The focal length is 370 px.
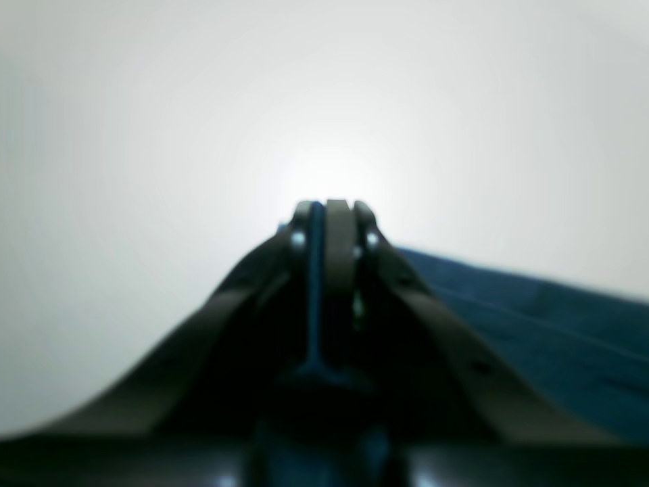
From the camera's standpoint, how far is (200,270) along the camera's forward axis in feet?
0.546

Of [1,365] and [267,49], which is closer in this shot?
[1,365]

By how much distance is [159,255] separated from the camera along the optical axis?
17.0 centimetres

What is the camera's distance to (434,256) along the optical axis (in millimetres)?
168

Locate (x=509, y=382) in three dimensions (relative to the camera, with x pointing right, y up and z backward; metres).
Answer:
(0.030, -0.023, -0.059)

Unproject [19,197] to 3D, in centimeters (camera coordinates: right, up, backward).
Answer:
(-15.8, 2.4, -18.8)

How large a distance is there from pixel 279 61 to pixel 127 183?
0.363 feet

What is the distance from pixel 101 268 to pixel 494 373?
0.171m

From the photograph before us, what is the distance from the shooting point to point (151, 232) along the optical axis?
0.176m

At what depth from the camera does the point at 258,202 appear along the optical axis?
7.08 inches

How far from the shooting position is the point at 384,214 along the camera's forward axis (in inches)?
7.00

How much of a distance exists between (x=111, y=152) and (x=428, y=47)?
0.190 m

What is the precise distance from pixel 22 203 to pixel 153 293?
92mm

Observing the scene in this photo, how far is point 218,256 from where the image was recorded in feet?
0.555

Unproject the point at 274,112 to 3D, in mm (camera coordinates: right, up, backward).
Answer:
(-28, 72, -203)

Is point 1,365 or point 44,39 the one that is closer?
point 1,365

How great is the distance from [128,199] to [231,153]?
0.056m

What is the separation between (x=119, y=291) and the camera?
0.539 ft

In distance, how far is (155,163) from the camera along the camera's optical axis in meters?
0.192

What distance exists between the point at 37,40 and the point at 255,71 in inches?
5.84
